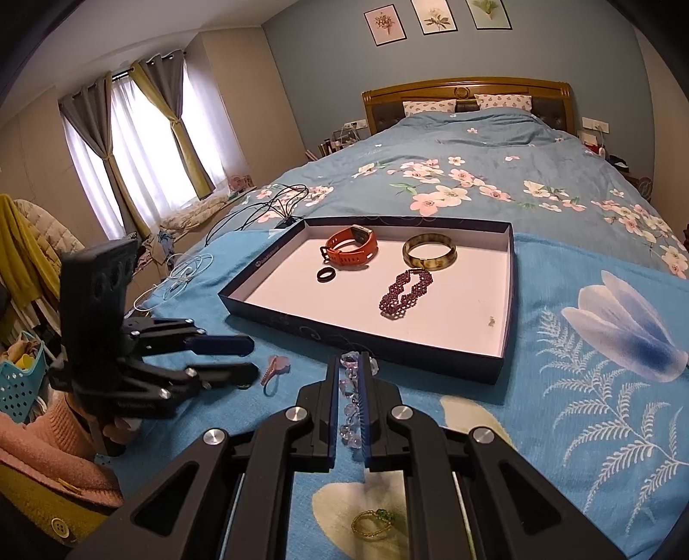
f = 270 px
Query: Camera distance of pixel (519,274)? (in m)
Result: 0.222
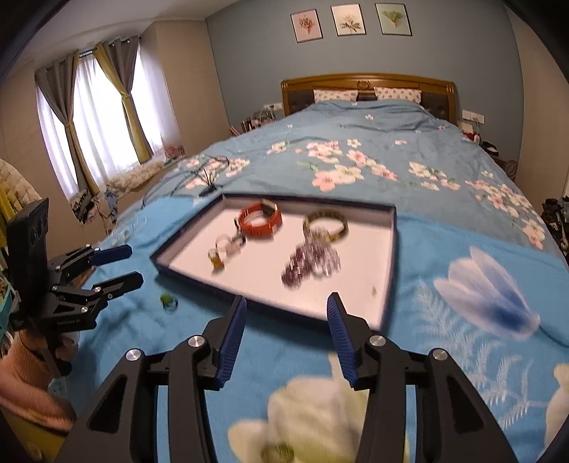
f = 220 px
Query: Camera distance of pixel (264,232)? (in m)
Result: 0.299
